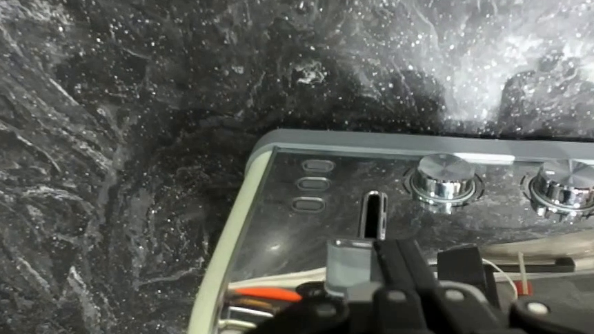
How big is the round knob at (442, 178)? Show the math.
True size ≈ 3.0 cm
Endpoints: (411, 178), (474, 178)
Apparent size = 474 − 411 = 63 px
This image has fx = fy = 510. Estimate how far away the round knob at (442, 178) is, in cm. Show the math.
Distance = focal length × true size / apparent size = 510 × 3.0 / 63 = 24.3 cm
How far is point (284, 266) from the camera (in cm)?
21.8
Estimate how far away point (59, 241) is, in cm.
39.9
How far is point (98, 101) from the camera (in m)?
0.316
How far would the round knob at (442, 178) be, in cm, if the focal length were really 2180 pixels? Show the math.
Distance = focal length × true size / apparent size = 2180 × 3.0 / 63 = 103.8 cm
